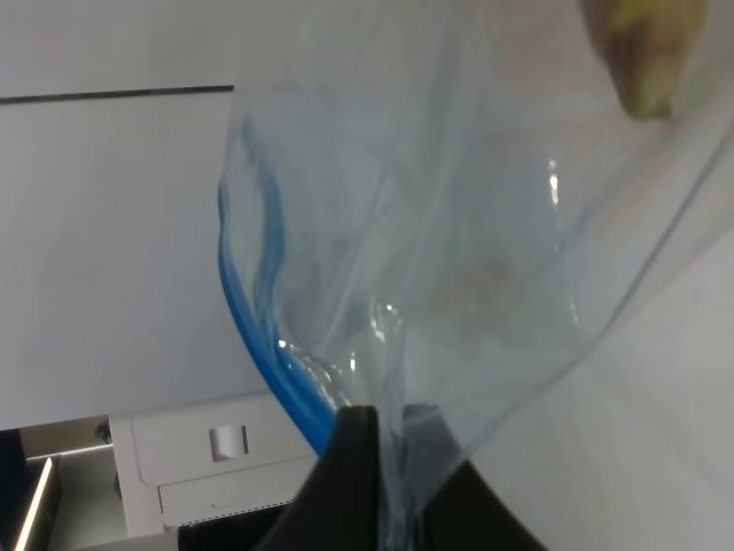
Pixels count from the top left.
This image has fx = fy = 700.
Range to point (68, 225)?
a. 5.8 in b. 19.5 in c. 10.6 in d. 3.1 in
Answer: b
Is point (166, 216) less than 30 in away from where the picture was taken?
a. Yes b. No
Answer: a
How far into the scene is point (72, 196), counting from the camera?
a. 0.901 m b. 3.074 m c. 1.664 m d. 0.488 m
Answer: d
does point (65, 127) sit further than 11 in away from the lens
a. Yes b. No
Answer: a
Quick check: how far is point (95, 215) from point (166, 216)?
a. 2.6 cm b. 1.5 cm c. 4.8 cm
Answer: c
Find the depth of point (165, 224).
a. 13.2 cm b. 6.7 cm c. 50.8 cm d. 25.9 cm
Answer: c
